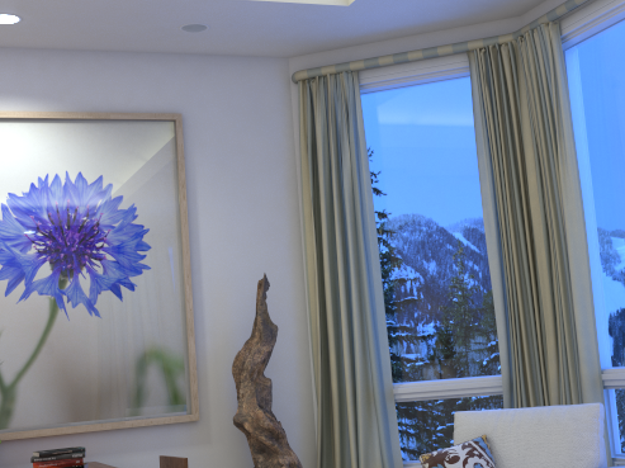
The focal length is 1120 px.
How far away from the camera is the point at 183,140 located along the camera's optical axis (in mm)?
5459

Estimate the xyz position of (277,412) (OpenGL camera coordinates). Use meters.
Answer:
(-0.17, -0.86, -5.47)

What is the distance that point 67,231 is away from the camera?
5.24 meters

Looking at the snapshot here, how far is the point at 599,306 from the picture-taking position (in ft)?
16.0

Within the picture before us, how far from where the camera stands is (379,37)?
5468 mm

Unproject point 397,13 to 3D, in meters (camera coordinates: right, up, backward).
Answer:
(0.39, 1.01, -5.11)

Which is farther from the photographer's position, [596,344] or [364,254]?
[364,254]

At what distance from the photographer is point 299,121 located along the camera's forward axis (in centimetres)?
563

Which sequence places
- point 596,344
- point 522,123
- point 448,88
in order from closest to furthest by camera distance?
1. point 596,344
2. point 522,123
3. point 448,88

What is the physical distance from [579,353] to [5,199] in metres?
2.64

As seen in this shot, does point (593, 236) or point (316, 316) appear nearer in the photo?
point (593, 236)

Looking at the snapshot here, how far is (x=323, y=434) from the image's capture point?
18.0ft

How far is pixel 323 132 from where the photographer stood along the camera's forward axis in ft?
18.2

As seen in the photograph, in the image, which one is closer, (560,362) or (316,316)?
(560,362)

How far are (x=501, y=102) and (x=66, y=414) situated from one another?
2438mm

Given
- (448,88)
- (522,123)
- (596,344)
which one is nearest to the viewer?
(596,344)

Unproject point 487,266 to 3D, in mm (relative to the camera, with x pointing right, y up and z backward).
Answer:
(834, -157, -5308)

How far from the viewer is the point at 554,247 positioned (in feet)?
16.3

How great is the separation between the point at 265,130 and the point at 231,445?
1.55 metres

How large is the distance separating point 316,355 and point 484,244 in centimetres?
99

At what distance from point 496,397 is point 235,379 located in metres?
1.21

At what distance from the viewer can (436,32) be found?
5.43 m

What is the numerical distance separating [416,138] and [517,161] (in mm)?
560
